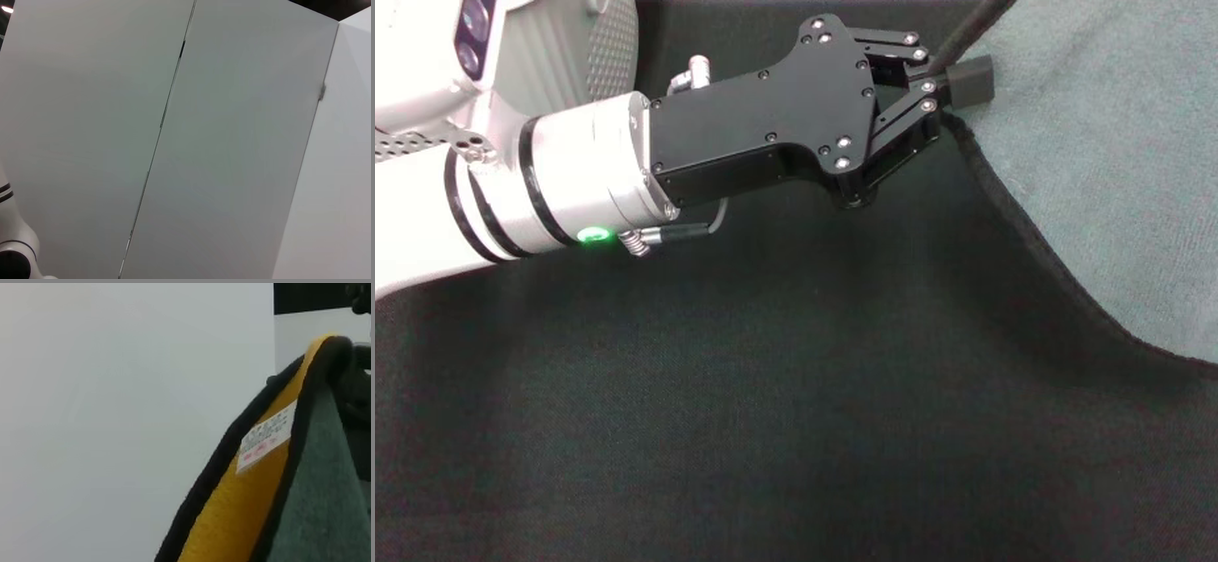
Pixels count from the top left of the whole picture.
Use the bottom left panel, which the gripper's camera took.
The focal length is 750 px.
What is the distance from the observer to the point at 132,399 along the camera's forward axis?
0.89 meters

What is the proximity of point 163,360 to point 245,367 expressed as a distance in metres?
0.10

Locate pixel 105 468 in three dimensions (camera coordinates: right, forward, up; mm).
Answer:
(-92, 860, -53)

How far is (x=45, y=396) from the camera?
0.89 m

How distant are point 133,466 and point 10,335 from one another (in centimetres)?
22.7

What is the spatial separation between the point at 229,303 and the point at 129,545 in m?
0.32

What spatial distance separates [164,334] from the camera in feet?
3.00

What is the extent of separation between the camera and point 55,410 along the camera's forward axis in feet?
2.91

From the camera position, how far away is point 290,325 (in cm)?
159.5

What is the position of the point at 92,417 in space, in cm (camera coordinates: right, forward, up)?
(-11.0, 88.3, 0.7)

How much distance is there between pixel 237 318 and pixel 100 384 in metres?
0.18

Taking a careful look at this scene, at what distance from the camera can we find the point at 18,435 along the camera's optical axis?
0.88 meters

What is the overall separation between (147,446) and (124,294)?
0.20m

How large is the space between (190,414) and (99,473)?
127mm

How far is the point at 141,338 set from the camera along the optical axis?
0.91m

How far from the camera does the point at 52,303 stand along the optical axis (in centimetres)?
93.5

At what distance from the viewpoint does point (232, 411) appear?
2.878ft

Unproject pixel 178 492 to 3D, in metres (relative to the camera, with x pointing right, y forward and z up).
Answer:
(-0.008, 0.846, -0.079)
